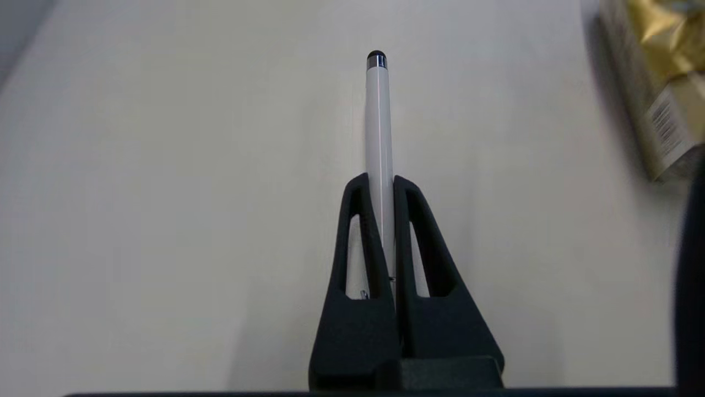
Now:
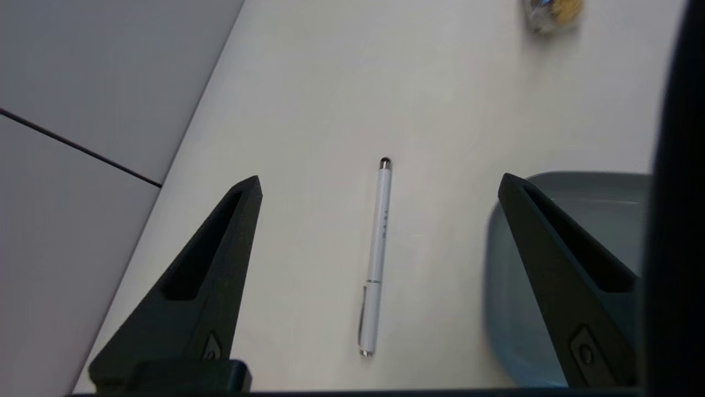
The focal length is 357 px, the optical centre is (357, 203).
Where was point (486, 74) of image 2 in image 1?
[582, 271]
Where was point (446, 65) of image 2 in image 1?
[498, 244]
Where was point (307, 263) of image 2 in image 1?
out of view
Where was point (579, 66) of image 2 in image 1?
out of view
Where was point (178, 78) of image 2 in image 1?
out of view
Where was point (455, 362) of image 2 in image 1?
out of view
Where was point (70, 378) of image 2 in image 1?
out of view
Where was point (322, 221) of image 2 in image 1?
out of view
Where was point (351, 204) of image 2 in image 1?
out of view
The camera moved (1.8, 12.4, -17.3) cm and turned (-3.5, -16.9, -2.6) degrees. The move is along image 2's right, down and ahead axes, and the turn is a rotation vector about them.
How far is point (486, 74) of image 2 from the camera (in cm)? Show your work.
Match in image 1: (582, 271)
Lens distortion: small
Corrected for the turn = (582, 271) rotated by (3.5, 16.9, 2.6) degrees = (760, 280)
Disparity in x = 760 - 486 = 274 px
Pixels from centre = 760 - 357 = 403 px
Depth = (focal length · move right - pixels from centre · move ahead) / disparity = (357 · 1.8 - 403 · (-17.3)) / 274 = (642.6 - (-6971.9)) / 274 = 7614.5 / 274 = 27.8 cm
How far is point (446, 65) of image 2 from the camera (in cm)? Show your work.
Match in image 1: (498, 244)
Lens distortion: small
Corrected for the turn = (498, 244) rotated by (3.5, 16.9, 2.6) degrees = (637, 238)
Disparity in x = 637 - 446 = 191 px
Pixels from centre = 637 - 357 = 280 px
Depth = (focal length · move right - pixels from centre · move ahead) / disparity = (357 · 1.8 - 280 · (-17.3)) / 191 = (642.6 - (-4844)) / 191 = 5486.6 / 191 = 28.7 cm
